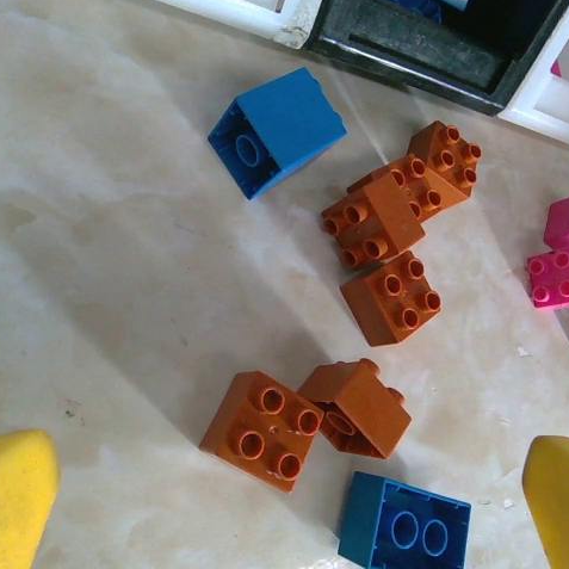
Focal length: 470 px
The width across the orange brick located at x=265, y=430 works out to 3.6 centimeters.
